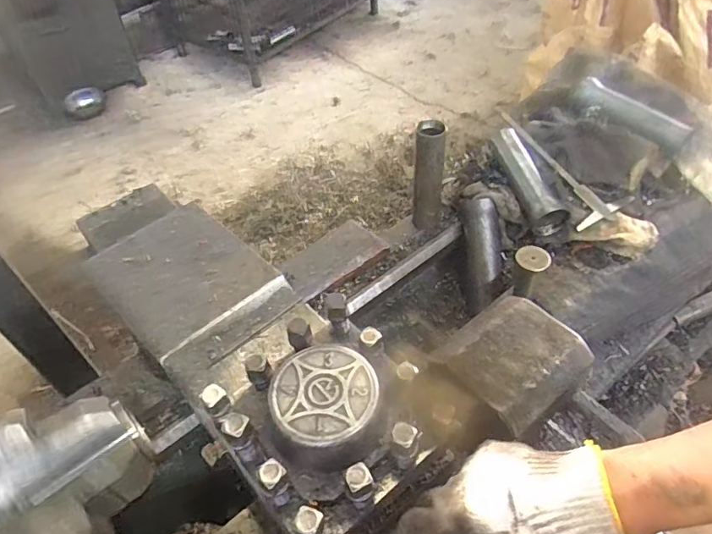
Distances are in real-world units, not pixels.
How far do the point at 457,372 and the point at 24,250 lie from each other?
2.08 meters

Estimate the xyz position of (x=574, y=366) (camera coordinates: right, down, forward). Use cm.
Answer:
(22.7, 10.4, 53.4)

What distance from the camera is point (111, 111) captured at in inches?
100.54

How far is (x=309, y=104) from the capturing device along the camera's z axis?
249.6 centimetres

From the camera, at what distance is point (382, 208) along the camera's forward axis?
66.71 inches

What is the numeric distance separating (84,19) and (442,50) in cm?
170.2

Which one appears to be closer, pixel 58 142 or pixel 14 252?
pixel 14 252

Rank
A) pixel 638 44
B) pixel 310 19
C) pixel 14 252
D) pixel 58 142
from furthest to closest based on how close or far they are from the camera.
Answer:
pixel 310 19 → pixel 58 142 → pixel 14 252 → pixel 638 44

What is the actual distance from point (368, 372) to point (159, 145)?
227.9 cm

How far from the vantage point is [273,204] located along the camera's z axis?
190.3cm

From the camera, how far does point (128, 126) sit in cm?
247.0

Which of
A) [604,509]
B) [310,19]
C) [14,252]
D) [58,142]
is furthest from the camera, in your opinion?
[310,19]

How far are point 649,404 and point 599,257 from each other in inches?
15.19

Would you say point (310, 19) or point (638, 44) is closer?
point (638, 44)

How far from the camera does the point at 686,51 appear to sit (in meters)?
1.65

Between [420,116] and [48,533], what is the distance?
7.195 ft

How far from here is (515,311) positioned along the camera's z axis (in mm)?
570

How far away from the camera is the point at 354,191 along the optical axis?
5.502 feet

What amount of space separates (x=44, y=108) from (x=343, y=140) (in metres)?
1.43

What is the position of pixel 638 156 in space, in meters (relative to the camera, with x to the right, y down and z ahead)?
(0.392, -0.154, 0.719)

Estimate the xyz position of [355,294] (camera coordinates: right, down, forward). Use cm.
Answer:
(-0.1, 4.1, 75.5)

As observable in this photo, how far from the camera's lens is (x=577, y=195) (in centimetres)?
76.9

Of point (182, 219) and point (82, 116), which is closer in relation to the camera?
point (182, 219)
